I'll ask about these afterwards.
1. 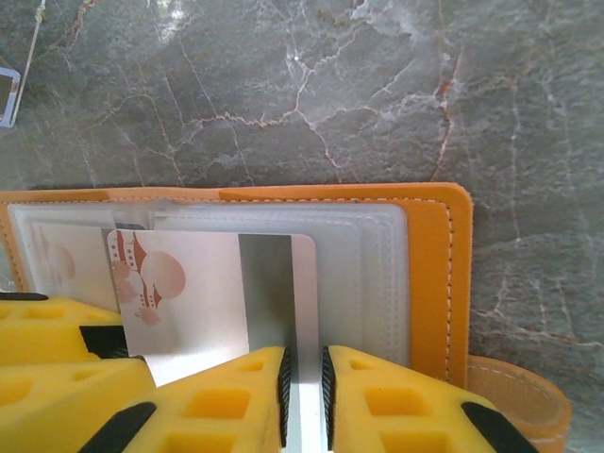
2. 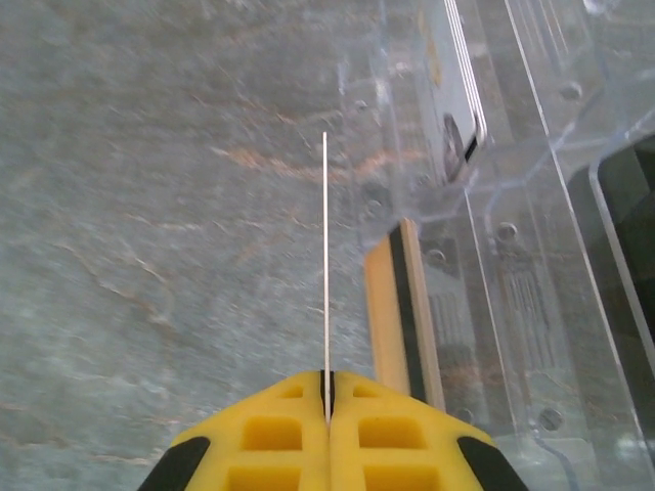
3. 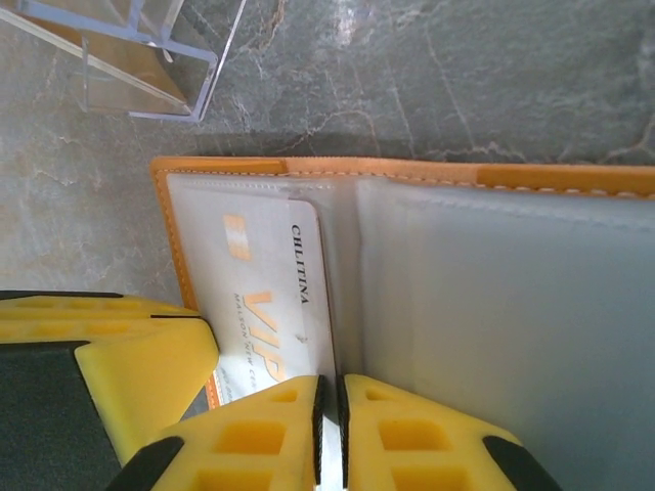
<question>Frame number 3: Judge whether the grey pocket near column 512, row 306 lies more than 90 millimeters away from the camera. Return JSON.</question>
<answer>{"value": false}</answer>
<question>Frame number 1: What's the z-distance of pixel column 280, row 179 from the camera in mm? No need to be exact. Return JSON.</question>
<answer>{"value_mm": 92}</answer>
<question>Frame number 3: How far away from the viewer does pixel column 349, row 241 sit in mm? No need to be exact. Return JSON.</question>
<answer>{"value_mm": 78}</answer>
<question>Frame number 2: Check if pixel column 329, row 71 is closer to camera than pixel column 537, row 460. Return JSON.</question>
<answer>{"value": false}</answer>
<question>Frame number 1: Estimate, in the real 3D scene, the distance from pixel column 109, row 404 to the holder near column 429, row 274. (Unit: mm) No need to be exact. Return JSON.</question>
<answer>{"value_mm": 73}</answer>
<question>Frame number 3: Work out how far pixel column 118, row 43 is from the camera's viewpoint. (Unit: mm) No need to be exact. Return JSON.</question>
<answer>{"value_mm": 87}</answer>
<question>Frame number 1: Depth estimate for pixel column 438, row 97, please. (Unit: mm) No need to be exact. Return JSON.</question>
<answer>{"value_mm": 74}</answer>
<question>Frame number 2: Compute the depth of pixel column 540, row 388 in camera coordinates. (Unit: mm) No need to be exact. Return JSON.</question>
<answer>{"value_mm": 164}</answer>
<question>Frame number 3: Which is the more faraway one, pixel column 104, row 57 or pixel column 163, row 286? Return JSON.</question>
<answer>{"value": "pixel column 163, row 286"}</answer>
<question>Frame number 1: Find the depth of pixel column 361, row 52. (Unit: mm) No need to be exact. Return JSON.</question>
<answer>{"value_mm": 77}</answer>
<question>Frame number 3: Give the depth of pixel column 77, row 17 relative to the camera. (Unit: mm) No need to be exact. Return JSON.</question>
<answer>{"value_mm": 74}</answer>
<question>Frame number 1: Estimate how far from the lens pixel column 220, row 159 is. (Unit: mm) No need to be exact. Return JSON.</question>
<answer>{"value_mm": 98}</answer>
